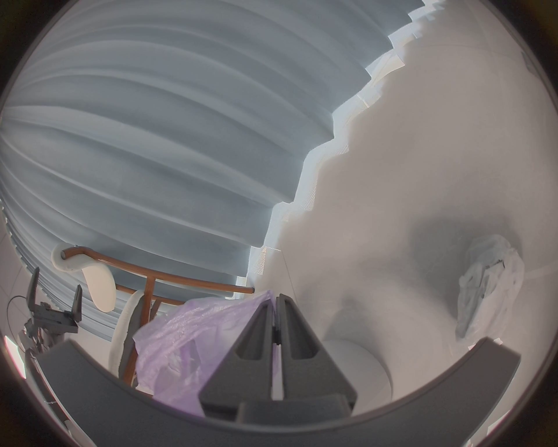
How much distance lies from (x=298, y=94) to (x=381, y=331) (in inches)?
20.90

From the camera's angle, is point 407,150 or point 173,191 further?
point 173,191

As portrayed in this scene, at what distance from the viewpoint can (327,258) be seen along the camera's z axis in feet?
0.982

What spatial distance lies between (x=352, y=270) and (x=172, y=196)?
0.500m

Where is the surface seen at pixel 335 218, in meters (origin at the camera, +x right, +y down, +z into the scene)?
(0.122, -0.013, 0.310)

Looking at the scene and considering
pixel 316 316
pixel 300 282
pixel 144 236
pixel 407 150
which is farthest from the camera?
pixel 144 236

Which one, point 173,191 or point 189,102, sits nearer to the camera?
point 189,102

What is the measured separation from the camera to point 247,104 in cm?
31.7

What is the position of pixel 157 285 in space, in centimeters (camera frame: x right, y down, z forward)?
(-58.3, 29.2, 56.9)

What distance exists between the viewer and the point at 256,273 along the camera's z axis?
0.574 meters

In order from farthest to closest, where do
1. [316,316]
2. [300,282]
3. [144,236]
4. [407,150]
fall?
[144,236], [300,282], [316,316], [407,150]

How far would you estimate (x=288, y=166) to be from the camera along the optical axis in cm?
44.0

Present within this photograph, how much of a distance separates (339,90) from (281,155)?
268mm

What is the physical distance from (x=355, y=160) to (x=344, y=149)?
57mm

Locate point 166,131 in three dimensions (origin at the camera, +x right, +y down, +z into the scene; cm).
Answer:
(-26.7, -22.0, 27.0)

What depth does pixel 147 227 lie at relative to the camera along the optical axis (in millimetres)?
436

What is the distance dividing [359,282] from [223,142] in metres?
0.434

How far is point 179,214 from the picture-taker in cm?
40.0

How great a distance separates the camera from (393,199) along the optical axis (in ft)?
0.673

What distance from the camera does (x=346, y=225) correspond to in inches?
11.00

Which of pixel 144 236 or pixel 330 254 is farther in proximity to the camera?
pixel 144 236

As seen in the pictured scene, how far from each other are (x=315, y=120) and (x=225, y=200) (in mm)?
355

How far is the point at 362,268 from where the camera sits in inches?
9.02
